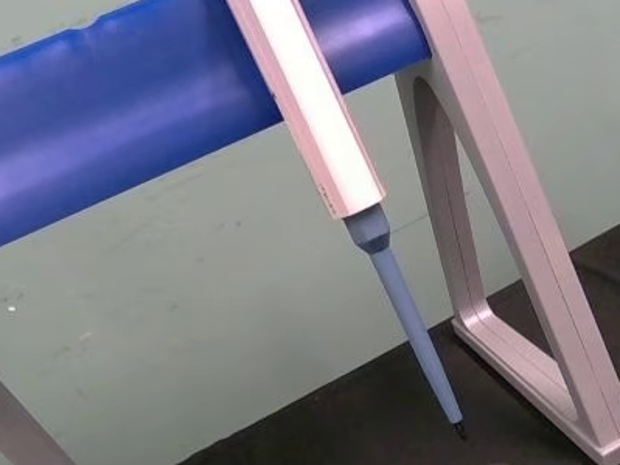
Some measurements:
So is the point at (417, 448) further from the camera than 0.8 m, would you say? Reply YES or NO.
Answer: NO
At what distance from the camera does the point at (252, 224) appear (m)? Number only.
Answer: 0.671
Which is closer: the point at (435, 174), the point at (0, 282)?
Answer: point at (435, 174)
Farther one, the point at (19, 344) or the point at (337, 190)?
Answer: point at (19, 344)
If I'm looking through this camera, how far away is the point at (168, 271) (m)? Number only.
Answer: 0.661
Please compute the straight-line distance between the point at (19, 344) and the point at (168, 271). (in m) Number only.
Answer: 0.168
